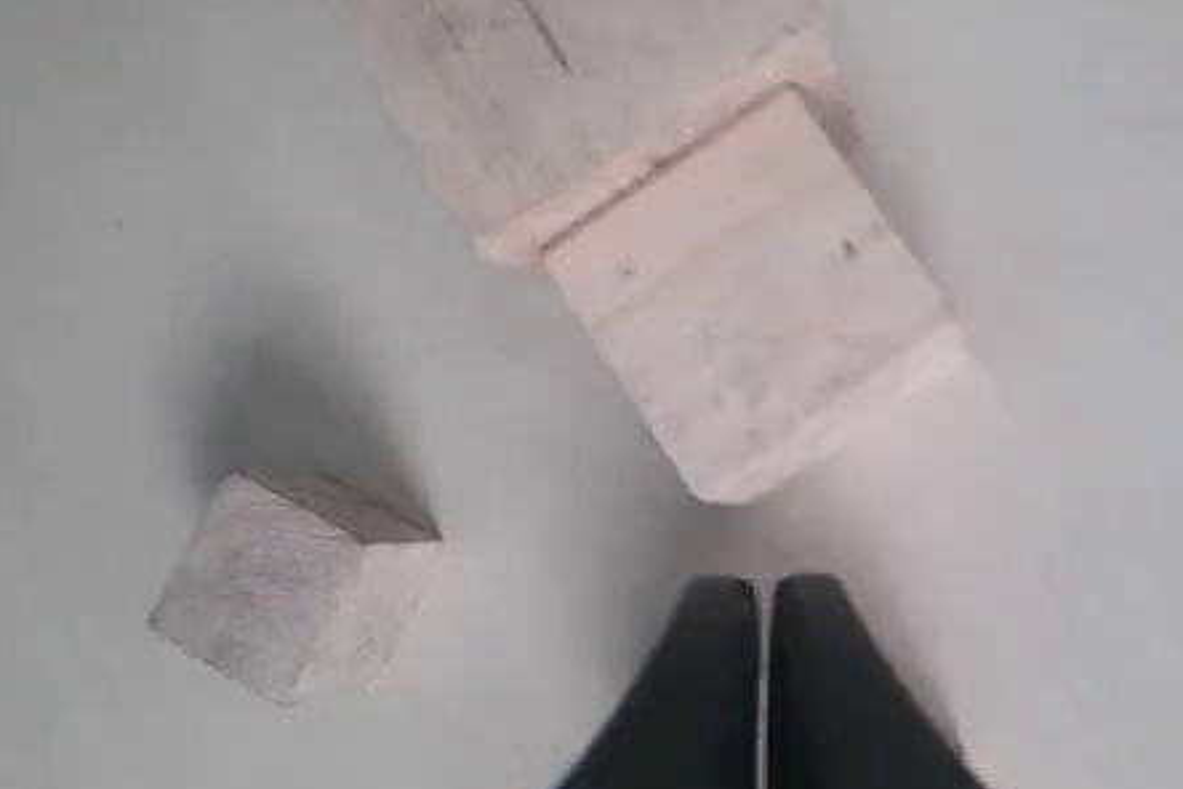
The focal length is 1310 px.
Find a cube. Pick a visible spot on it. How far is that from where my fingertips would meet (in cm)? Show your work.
Where the fingertips would meet: pixel (752, 657), depth ~ 12.0 cm
Cube: pixel (297, 585), depth ~ 28.2 cm
Ahead = object depth - fingertip depth = 28.2 - 12.0 = 16.2 cm
Right of the fingertips ~ -9.8 cm
Down from the fingertips ~ 2.7 cm
Straight-line distance = sqrt(ahead**2 + right**2 + down**2) = sqrt(16.2**2 + (-9.8)**2 + 2.7**2) = 19.1 cm
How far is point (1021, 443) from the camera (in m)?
0.293
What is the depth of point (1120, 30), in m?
0.300
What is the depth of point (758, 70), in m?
0.242
